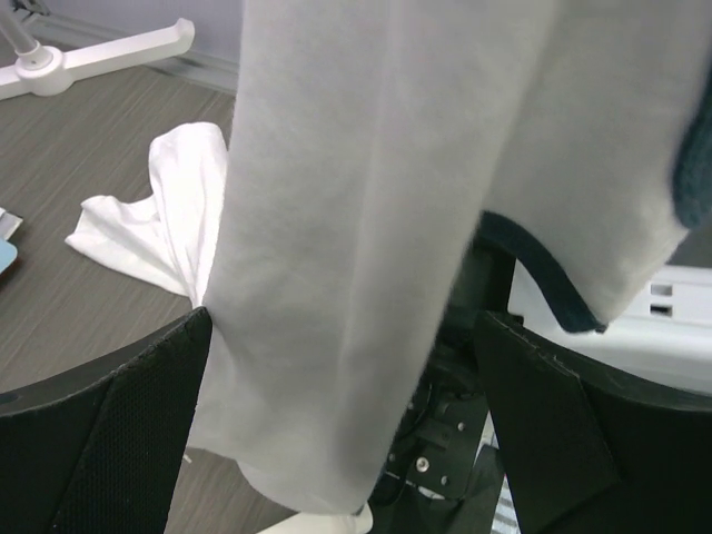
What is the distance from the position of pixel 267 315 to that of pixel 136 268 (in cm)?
32.0

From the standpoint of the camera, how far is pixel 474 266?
22.9 cm

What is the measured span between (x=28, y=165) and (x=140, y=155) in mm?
126

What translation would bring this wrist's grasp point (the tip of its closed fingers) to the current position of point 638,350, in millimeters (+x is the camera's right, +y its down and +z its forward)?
(128, 18, 42)

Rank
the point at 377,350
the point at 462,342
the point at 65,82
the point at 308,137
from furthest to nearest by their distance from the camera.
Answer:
1. the point at 65,82
2. the point at 462,342
3. the point at 377,350
4. the point at 308,137

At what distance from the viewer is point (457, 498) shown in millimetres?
304

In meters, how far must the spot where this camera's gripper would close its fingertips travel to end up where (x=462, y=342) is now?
0.10

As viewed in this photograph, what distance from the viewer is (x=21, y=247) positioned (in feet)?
1.40

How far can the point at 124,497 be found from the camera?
0.09m

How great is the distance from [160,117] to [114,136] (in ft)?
0.18

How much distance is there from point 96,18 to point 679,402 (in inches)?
32.24

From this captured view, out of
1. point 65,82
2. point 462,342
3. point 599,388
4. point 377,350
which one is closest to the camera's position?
point 599,388

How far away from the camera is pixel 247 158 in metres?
0.12

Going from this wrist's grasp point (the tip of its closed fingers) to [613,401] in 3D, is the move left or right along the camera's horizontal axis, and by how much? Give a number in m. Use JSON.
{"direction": "right", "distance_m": 0.049}

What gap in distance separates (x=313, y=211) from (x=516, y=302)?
13.5 centimetres

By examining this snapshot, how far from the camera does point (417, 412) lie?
0.33m

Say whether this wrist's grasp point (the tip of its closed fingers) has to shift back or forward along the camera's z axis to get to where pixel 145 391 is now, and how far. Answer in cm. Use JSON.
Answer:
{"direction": "back", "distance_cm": 4.8}

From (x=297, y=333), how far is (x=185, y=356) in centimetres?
3.5

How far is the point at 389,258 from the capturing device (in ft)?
0.39

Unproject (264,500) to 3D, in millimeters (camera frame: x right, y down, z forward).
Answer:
(-67, 168, 315)

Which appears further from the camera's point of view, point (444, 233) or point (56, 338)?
point (56, 338)

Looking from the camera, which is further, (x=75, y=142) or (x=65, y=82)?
(x=65, y=82)

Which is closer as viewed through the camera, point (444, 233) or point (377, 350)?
point (444, 233)

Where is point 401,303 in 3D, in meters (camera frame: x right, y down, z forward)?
(0.013, 0.010, 0.125)

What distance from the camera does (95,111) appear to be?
20.13 inches

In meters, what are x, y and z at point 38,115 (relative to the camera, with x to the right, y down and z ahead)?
(-0.379, -0.183, 0.514)

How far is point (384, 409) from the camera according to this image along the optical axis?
0.15 metres
